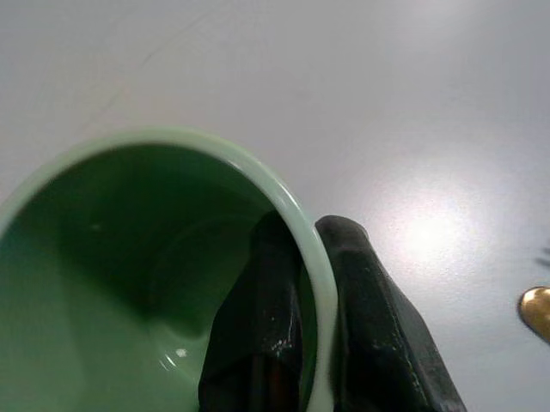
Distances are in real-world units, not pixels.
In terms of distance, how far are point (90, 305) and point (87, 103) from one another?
16.1cm

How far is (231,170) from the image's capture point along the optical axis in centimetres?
7.8

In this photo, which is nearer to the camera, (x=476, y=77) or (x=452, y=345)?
(x=452, y=345)

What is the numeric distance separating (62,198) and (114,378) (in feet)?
0.197

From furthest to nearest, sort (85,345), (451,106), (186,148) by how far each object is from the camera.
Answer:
(451,106) → (85,345) → (186,148)

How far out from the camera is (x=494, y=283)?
0.146 meters

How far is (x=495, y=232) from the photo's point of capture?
0.155 metres

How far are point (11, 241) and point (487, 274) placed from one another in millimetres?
167

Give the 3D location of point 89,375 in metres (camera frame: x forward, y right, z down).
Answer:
(0.102, -0.055, 0.050)

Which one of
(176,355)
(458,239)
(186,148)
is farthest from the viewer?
(458,239)

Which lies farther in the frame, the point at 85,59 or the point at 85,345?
the point at 85,59

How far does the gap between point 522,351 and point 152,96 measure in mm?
229

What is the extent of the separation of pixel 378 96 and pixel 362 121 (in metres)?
0.019

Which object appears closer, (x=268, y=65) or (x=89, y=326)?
(x=89, y=326)

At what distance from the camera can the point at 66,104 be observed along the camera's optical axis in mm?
226

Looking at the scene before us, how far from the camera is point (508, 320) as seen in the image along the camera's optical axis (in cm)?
14.0

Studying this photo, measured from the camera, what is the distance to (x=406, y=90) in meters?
0.193

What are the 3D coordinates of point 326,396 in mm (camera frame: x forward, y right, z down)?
(61, 9, 33)

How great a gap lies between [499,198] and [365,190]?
6.1cm

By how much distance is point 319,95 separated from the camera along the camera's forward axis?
19.9cm

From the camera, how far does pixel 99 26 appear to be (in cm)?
25.3

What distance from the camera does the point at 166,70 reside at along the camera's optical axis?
8.90 inches

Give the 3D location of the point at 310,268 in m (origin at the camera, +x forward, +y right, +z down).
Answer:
(0.067, 0.006, 0.012)
